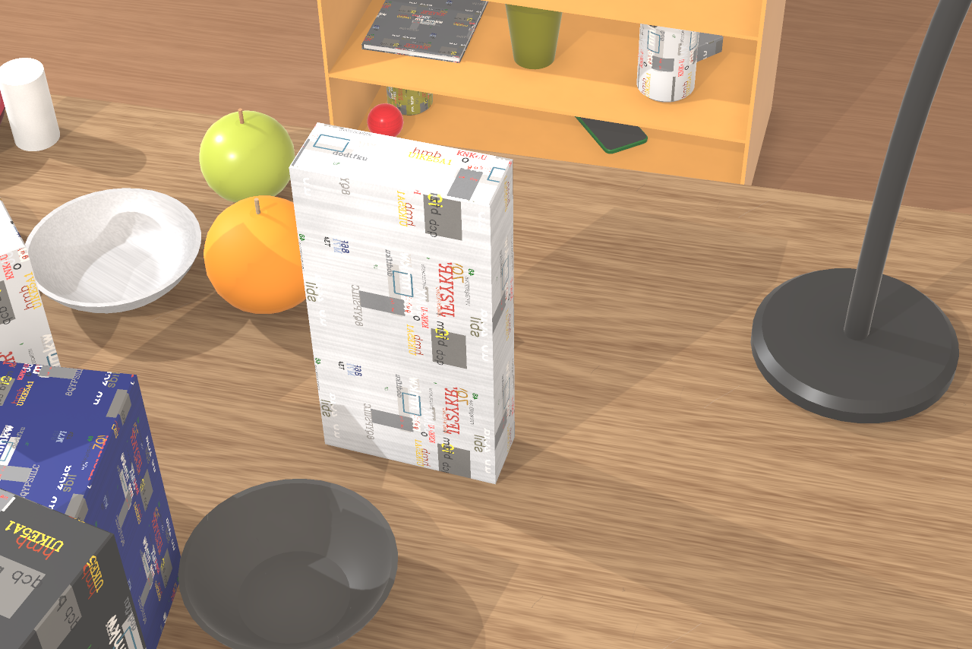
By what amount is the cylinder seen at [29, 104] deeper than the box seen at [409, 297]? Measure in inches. The gap is 10.4 inches.
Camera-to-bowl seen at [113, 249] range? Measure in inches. 39.6 inches from the camera.
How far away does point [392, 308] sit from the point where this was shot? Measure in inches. That's 31.6 inches.
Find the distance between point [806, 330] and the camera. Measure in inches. Close to 36.5 inches.
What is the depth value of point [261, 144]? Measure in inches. It's 39.5 inches away.
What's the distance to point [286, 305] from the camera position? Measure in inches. Around 37.2 inches.
